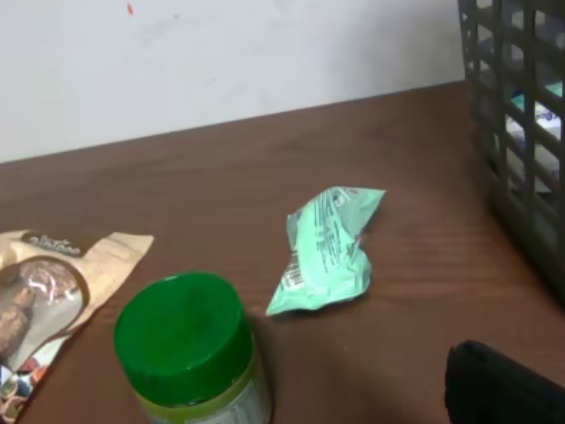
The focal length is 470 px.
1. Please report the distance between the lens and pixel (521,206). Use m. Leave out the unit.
0.314
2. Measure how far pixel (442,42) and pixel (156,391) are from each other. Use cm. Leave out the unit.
52.6
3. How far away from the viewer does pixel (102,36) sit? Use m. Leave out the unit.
0.558
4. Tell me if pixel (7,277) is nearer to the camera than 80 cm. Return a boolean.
True
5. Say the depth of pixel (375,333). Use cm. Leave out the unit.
30.6
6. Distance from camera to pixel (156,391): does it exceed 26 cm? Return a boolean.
False
